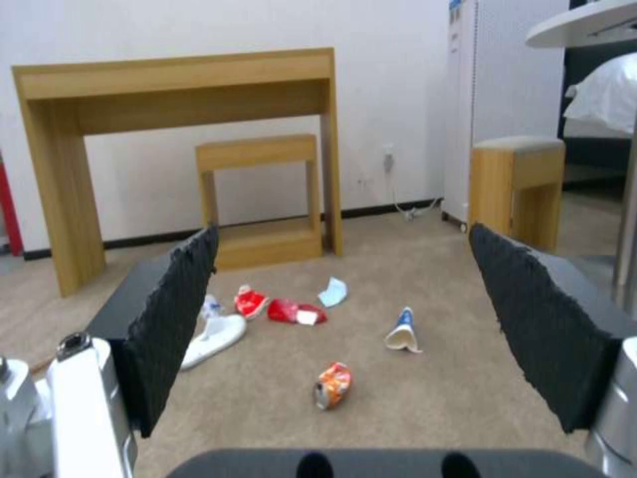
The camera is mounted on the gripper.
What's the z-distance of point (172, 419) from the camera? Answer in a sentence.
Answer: Looking through the camera, point (172, 419) is about 796 millimetres away.
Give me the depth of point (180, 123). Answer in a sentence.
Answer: The camera sees point (180, 123) at a depth of 1744 millimetres.
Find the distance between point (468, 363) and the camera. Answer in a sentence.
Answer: The depth of point (468, 363) is 899 millimetres.
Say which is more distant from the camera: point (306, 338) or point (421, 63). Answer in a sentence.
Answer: When point (306, 338) and point (421, 63) are compared by camera distance, the farther is point (421, 63).
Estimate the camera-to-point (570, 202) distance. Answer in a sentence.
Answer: Along the camera's viewing axis, point (570, 202) is 2201 millimetres out.
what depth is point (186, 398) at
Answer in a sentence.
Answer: Point (186, 398) is at a depth of 859 millimetres.
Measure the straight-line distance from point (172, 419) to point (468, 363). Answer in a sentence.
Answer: The vector from point (172, 419) to point (468, 363) has a length of 808 millimetres.
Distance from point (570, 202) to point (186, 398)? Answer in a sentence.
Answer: Taking depth into account, point (186, 398) and point (570, 202) are 2570 millimetres apart.
